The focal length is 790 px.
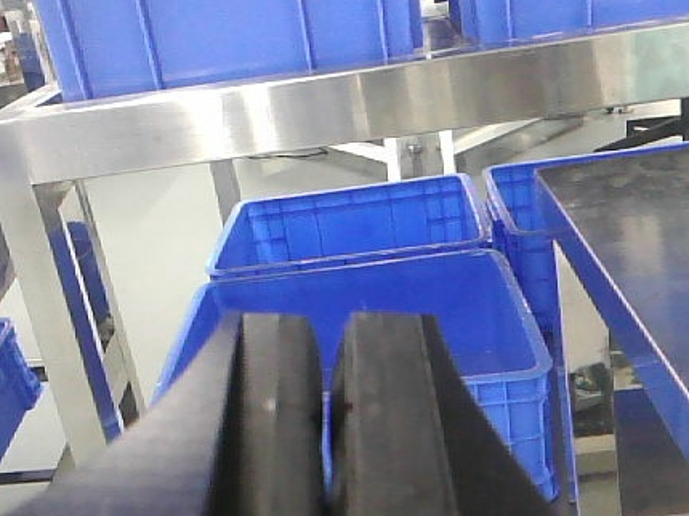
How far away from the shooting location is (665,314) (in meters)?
0.427

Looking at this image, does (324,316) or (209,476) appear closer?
(209,476)

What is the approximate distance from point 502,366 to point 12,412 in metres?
0.807

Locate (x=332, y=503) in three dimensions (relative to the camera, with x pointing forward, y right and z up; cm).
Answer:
(8.6, -0.1, -2.6)

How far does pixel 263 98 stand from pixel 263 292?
20.62 inches

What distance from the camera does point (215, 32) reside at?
0.649 metres

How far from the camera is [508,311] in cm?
102.6

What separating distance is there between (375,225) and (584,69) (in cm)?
81.4

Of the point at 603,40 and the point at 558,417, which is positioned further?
the point at 558,417

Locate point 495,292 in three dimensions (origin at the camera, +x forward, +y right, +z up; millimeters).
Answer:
(1097, 205, -46)

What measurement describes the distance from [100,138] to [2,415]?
0.822 meters

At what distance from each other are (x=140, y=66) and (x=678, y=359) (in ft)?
1.568

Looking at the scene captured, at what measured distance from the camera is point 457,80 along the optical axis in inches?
24.43

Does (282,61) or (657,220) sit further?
(282,61)

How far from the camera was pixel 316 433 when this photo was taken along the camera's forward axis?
9.6cm

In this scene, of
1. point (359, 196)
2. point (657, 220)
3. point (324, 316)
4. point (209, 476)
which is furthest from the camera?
point (359, 196)

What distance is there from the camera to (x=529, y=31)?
2.184ft

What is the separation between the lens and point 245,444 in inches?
3.64

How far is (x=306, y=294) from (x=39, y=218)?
1.681 feet

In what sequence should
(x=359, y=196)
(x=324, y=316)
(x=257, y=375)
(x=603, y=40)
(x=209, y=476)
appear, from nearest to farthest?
1. (x=209, y=476)
2. (x=257, y=375)
3. (x=603, y=40)
4. (x=324, y=316)
5. (x=359, y=196)

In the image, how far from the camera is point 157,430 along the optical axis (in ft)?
0.286

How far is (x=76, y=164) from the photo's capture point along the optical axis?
0.644m

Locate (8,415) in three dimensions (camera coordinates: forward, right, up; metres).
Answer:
(1.312, -0.554, -0.260)
